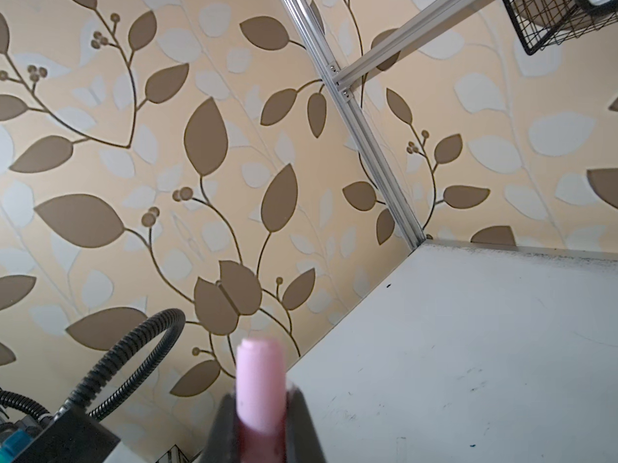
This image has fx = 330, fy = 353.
Input: Along the viewing direction, how far away is the point at (150, 298)?
Output: 25.1 inches.
Input: From where this photo was taken, how far away is the point at (7, 8)?
Output: 20.0 inches.
Input: Between the point at (491, 76) and the point at (347, 303), which is at greater depth?
Output: The point at (347, 303).
Input: So how far away from us is the point at (88, 309) in this picture?
Output: 23.2 inches.
Input: Tell me how far it is between the point at (21, 153) and the point at (491, 76).
Output: 31.8 inches.
Input: What's the depth of the point at (21, 153) in this frame?
Output: 20.8 inches.
